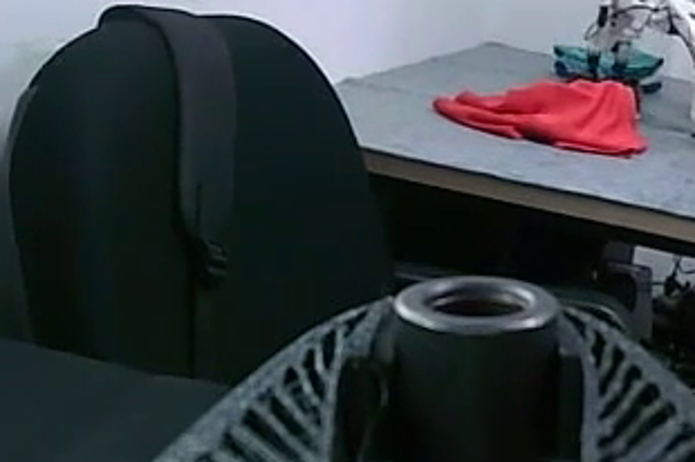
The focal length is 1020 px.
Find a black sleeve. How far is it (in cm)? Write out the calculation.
Position in the image: (469, 420)
Endpoints: (388, 448), (557, 448)
Size in the image = 557 − 388 = 169 px
Physical size ≈ 2.1 cm
Distance = focal length × physical size ÷ size in the image = 1020 × 2.1 ÷ 169 = 12.7 cm
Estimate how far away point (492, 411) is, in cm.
12.1
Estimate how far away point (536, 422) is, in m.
0.12
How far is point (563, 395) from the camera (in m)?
0.12
